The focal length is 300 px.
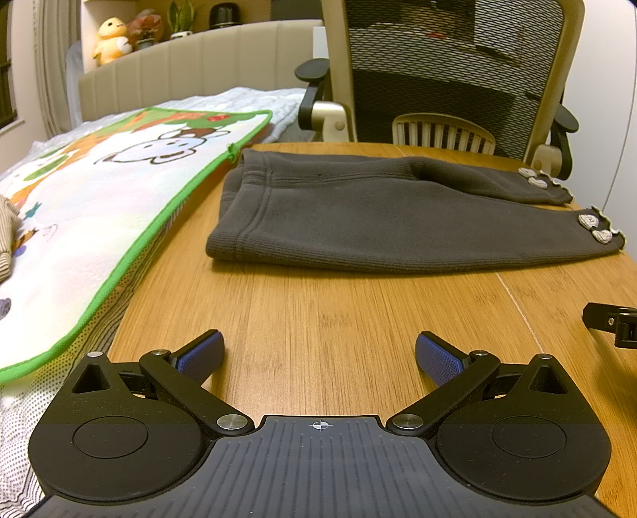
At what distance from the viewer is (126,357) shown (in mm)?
140

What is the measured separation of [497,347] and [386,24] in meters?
0.503

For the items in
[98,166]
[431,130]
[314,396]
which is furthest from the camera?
[431,130]

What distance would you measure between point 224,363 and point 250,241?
0.084m

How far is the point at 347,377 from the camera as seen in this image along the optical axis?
0.140 meters

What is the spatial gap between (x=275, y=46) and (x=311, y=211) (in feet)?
3.822

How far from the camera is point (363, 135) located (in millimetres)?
534

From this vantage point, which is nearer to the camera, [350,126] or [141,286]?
[141,286]

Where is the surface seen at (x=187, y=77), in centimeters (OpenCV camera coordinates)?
(-61.8, -86.3, 109.7)

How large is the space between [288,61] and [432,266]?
1201 millimetres

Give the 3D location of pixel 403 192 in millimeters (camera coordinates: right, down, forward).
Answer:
(77, -64, 261)

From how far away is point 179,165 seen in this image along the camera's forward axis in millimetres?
315

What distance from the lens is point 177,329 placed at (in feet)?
0.527

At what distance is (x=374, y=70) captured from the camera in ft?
1.478

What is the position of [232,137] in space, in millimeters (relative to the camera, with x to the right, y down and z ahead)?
(-139, -200, 432)

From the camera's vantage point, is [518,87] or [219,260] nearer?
[219,260]

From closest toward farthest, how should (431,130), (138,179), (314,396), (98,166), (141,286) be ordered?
(314,396) < (141,286) < (138,179) < (98,166) < (431,130)

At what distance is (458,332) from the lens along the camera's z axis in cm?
16.0

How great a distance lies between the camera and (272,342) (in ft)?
0.515

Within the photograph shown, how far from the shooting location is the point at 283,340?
158 millimetres

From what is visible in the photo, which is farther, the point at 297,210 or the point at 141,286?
the point at 297,210

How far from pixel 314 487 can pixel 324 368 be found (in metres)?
0.103

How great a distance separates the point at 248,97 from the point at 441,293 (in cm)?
99.1
